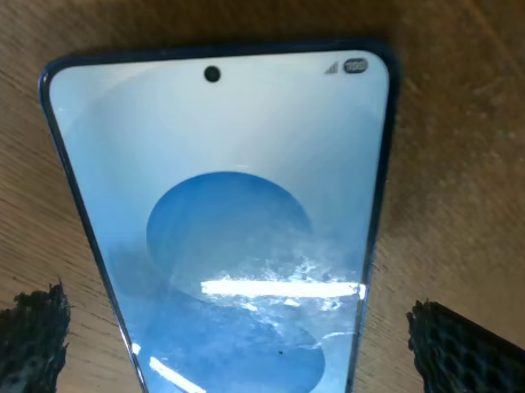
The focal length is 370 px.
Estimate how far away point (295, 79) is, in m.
0.080
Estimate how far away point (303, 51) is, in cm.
7.8
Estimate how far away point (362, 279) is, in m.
0.109
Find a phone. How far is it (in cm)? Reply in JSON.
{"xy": [221, 141], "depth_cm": 8.7}
